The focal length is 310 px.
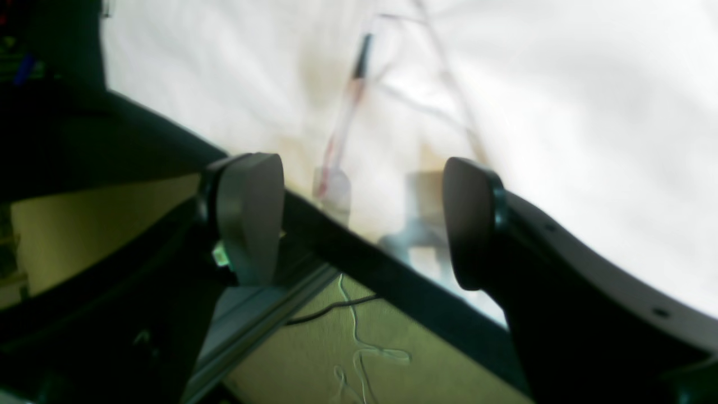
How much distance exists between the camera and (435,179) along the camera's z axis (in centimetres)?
16.2

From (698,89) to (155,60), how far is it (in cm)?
30.7

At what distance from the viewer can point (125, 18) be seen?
8.99 inches

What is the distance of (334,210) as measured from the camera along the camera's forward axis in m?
0.194

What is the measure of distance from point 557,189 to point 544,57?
57 mm

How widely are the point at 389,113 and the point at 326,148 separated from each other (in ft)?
0.146

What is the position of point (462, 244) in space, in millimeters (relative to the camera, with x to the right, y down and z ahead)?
(32, 13, 96)

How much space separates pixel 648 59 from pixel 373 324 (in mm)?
1076

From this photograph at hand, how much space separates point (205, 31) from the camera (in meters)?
0.200

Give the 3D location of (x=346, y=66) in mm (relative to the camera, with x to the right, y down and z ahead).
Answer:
(-7, -73, 166)

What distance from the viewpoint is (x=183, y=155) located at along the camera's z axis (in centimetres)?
24.3

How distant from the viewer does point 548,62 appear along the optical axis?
0.128 m

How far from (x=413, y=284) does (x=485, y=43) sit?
0.131 m

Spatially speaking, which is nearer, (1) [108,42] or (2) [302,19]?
(2) [302,19]

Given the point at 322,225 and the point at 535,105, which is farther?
the point at 322,225

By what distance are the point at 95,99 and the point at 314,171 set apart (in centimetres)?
23.5

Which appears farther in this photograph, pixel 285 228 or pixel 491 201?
pixel 285 228

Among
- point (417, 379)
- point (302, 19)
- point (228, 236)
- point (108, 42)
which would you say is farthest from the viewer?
point (417, 379)

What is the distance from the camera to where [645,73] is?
0.117 metres

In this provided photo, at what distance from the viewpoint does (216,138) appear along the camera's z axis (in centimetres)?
22.1

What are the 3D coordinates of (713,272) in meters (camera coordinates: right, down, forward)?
(0.147, 0.029, 0.125)

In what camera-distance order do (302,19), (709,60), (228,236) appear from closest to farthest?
1. (228,236)
2. (709,60)
3. (302,19)

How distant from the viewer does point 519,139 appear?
140 mm
